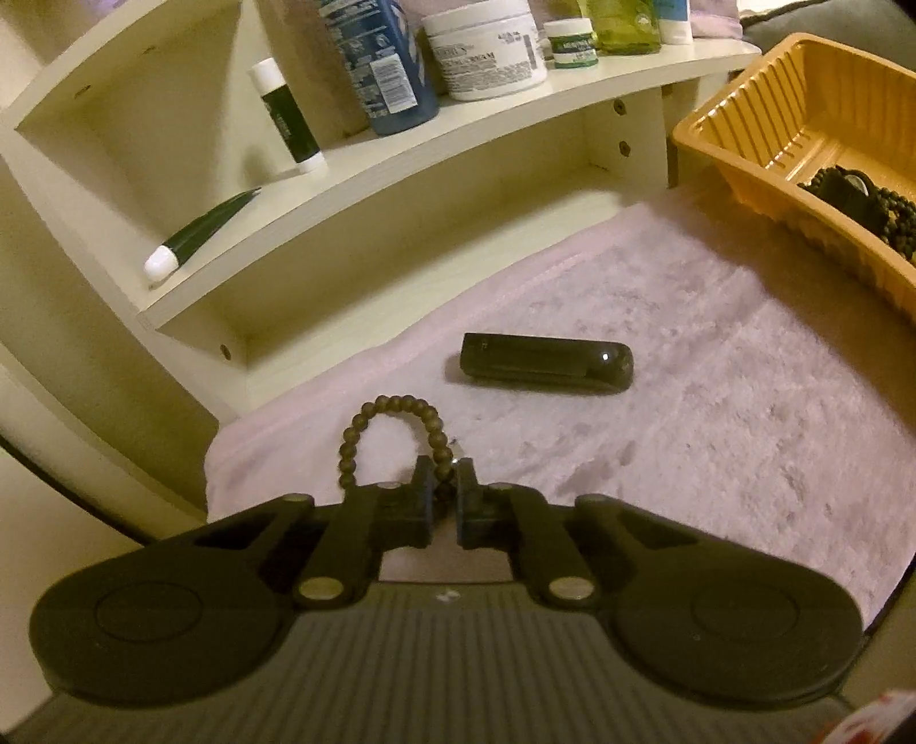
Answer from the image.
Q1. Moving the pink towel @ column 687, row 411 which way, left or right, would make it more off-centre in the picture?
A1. right

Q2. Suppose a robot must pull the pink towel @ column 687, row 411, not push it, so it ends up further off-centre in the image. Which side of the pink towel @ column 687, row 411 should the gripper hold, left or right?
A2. right

